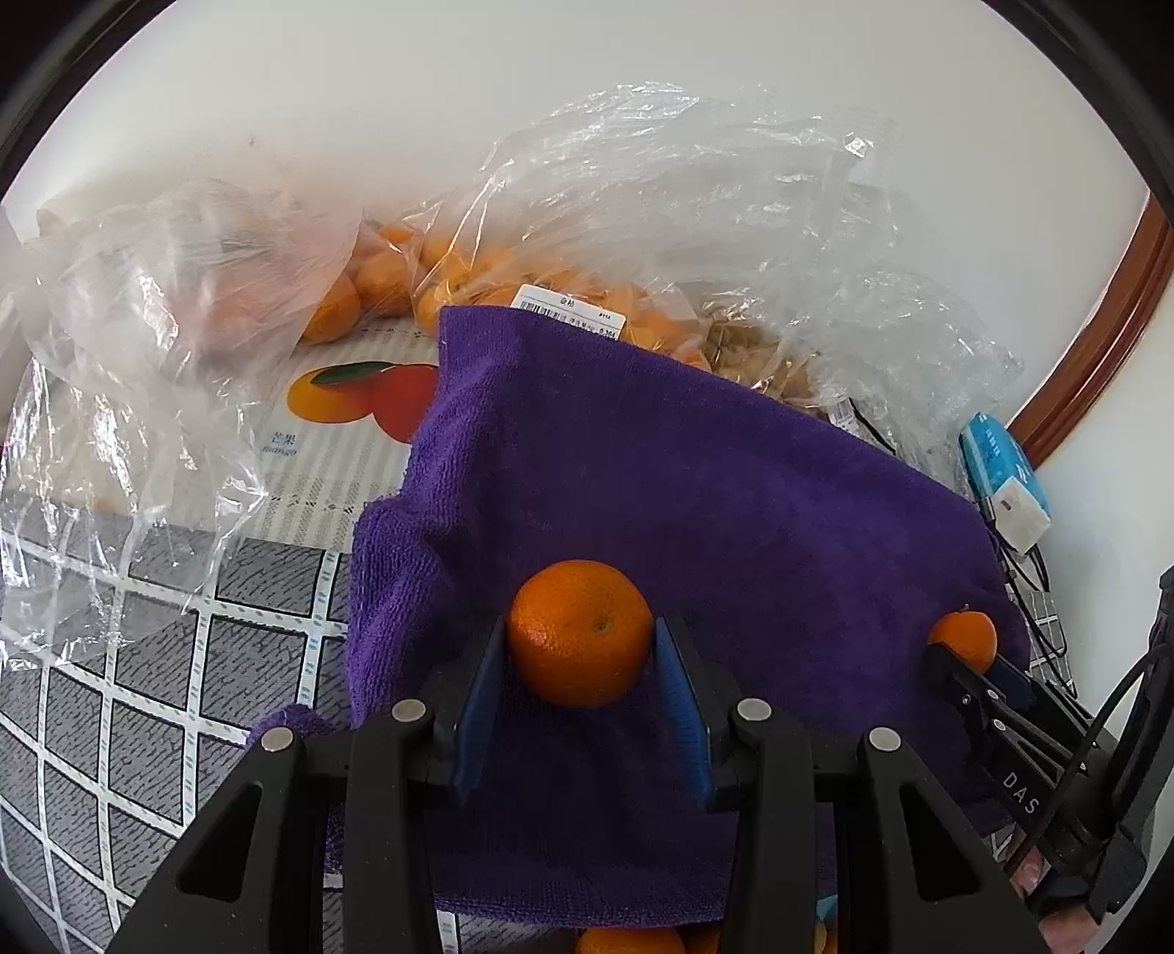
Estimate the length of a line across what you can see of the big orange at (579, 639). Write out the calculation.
Actual span: about 4.0 cm
Opposite edges: (579, 560), (579, 707)
Span in pixels = 707 - 560 = 147 px
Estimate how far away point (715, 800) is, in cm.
6.4
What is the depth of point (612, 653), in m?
0.108
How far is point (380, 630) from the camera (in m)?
0.099
